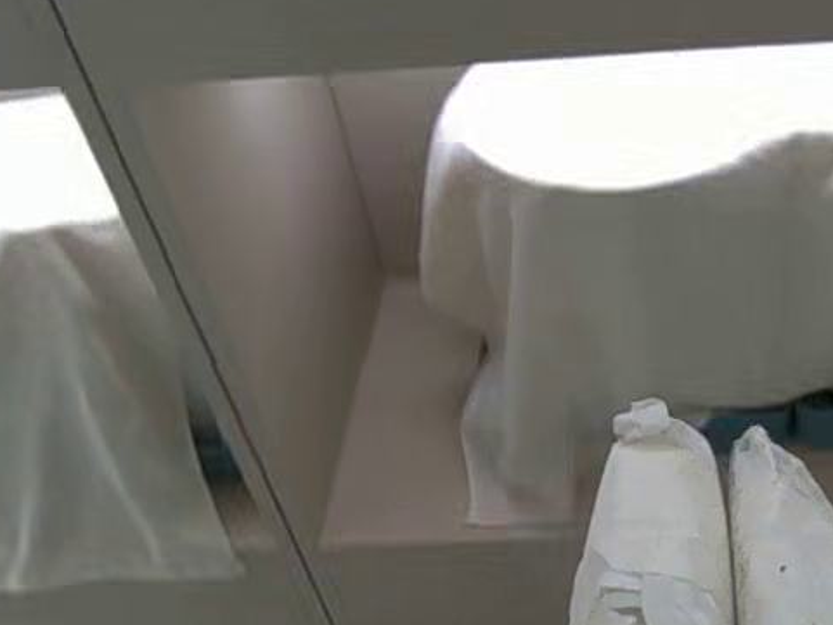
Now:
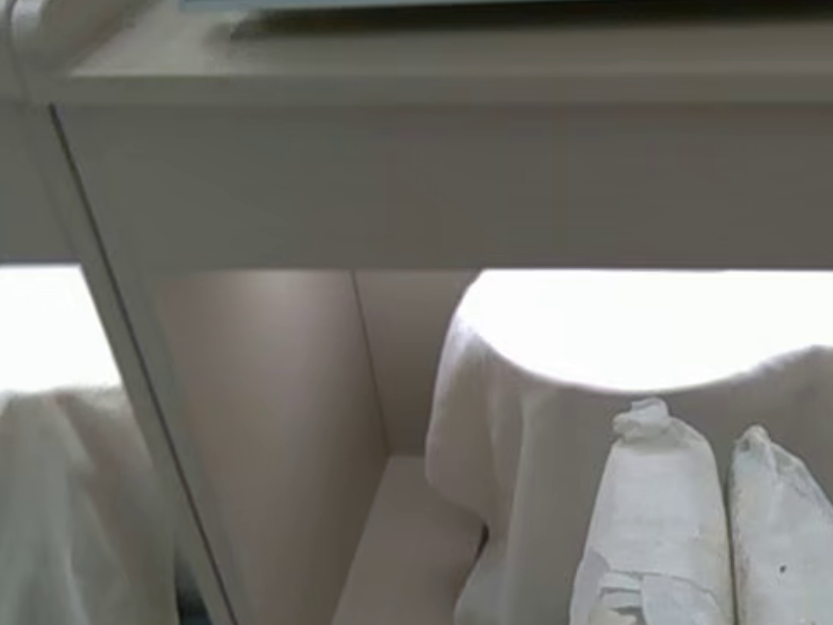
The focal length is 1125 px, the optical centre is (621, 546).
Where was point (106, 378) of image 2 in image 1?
[100, 209]
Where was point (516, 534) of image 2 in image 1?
[514, 345]
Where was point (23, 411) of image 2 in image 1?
[20, 250]
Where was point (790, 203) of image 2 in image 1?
out of view
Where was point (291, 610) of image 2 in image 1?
[303, 430]
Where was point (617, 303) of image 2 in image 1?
[598, 101]
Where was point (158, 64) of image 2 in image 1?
out of view
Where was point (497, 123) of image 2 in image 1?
out of view
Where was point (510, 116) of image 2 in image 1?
out of view
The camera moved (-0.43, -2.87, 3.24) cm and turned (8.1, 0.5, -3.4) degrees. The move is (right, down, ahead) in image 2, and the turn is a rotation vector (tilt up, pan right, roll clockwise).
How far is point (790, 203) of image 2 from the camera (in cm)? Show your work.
Same point in image 1: out of view, so can't triangulate
Estimated depth ≈ 55.0 cm
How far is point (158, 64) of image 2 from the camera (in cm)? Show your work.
Same point in image 1: out of view, so can't triangulate
Estimated depth ≈ 52.5 cm
